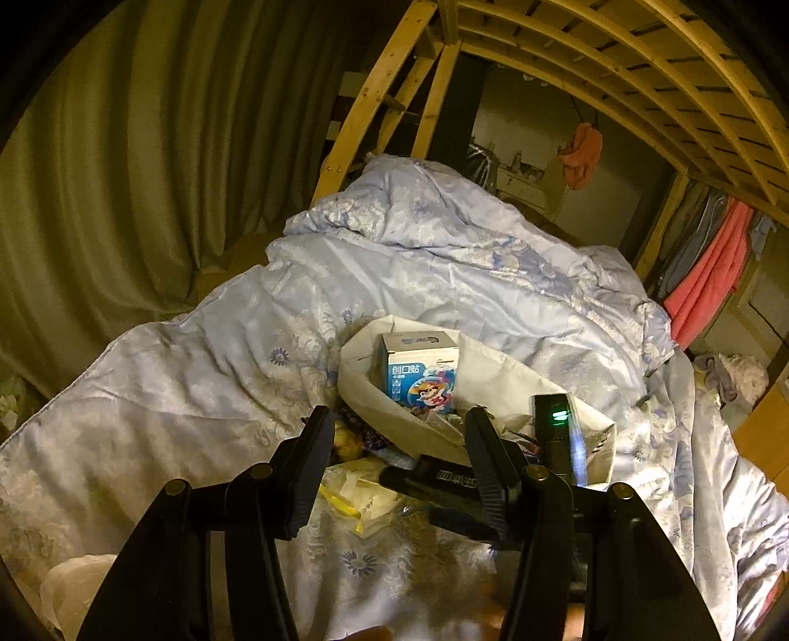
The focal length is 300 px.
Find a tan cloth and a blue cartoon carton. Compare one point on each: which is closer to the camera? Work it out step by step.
Tan cloth: at (176, 134), depth ≈ 68.6 cm
Blue cartoon carton: at (420, 361), depth ≈ 33.7 cm
Compare the depths: 33.7 < 68.6
Closer: blue cartoon carton
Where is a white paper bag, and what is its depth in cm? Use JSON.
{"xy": [491, 379], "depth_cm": 40.2}
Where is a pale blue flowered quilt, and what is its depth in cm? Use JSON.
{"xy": [196, 397], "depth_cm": 23.5}
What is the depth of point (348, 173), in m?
0.783
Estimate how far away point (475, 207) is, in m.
0.675
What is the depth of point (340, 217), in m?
0.608
